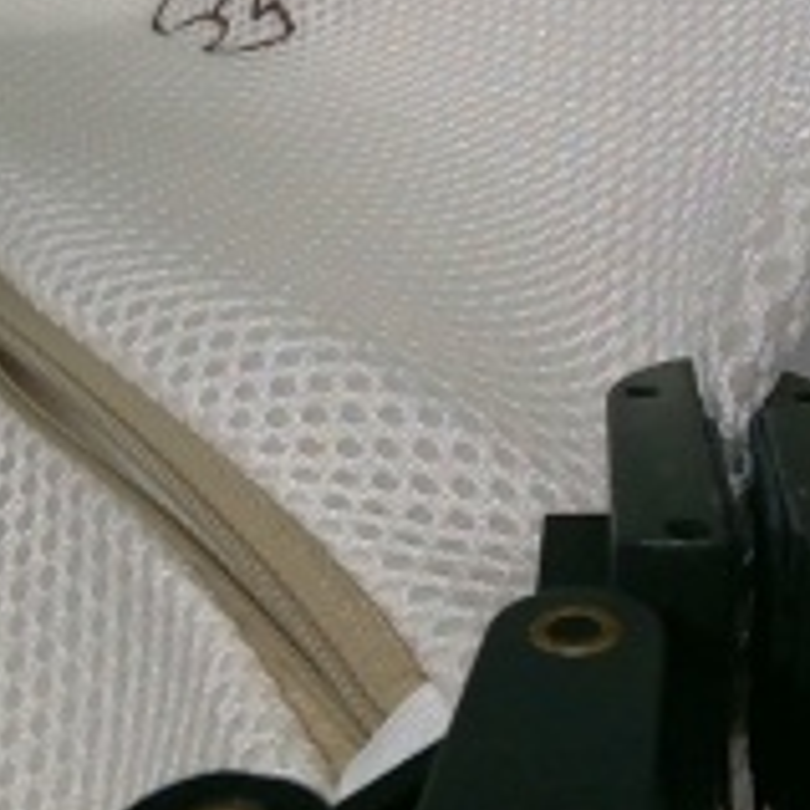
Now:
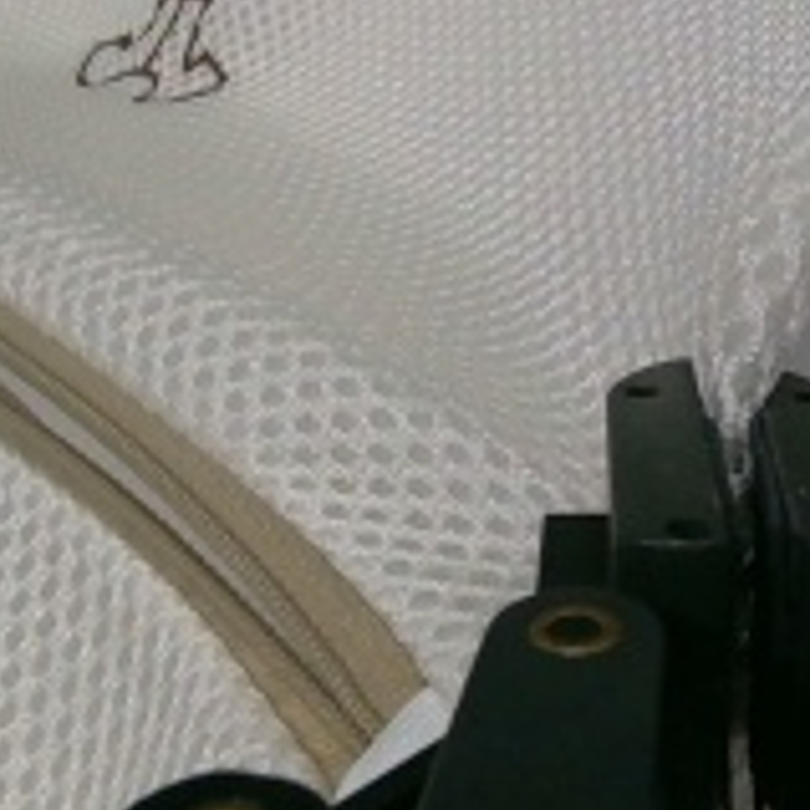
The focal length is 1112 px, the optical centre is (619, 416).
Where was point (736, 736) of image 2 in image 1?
on the gripper
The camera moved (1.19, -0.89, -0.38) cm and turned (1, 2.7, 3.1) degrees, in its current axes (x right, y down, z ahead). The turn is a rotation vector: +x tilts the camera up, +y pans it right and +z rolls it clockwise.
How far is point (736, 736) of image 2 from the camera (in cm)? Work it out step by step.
Same point in image 1: it moves with the camera, so can't triangulate
Depth ~ 8.5 cm
